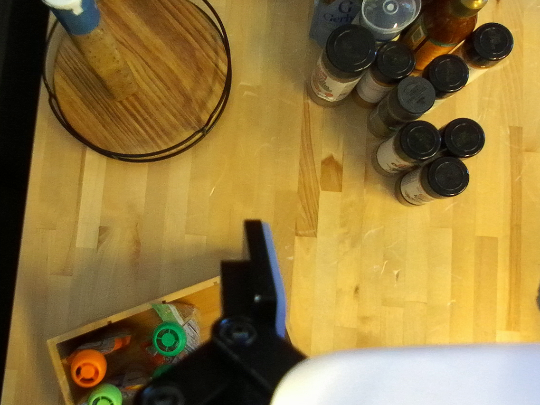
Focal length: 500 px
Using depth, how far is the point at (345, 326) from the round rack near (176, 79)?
About 38.1 cm, straight-line.
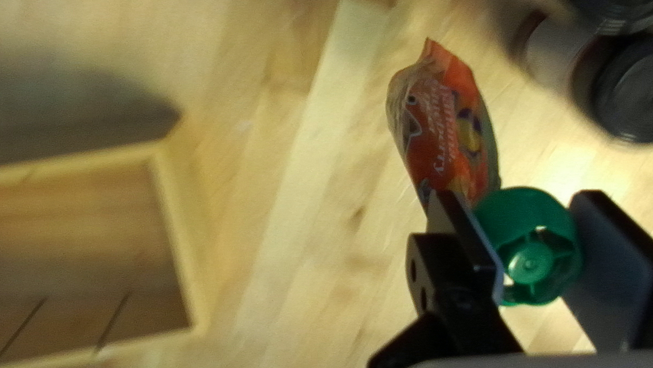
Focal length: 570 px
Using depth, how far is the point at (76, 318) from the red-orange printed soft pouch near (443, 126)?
About 27.3 cm, straight-line.
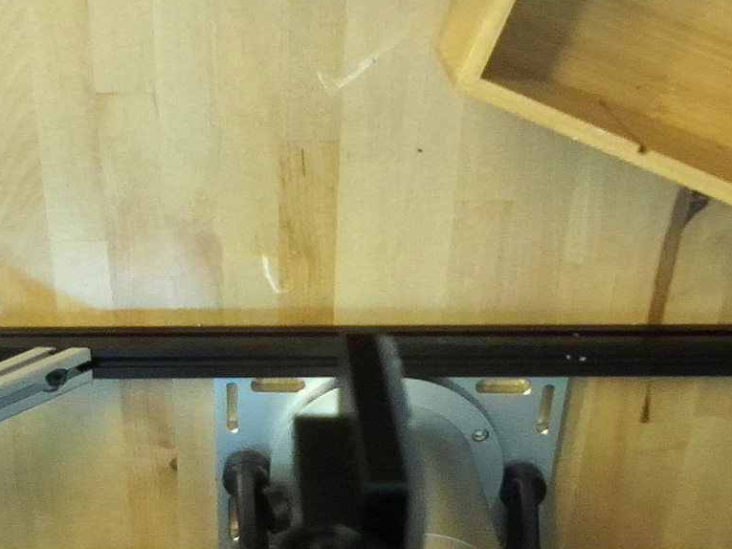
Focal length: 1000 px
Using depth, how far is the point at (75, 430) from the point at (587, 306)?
About 28.0 cm, straight-line.
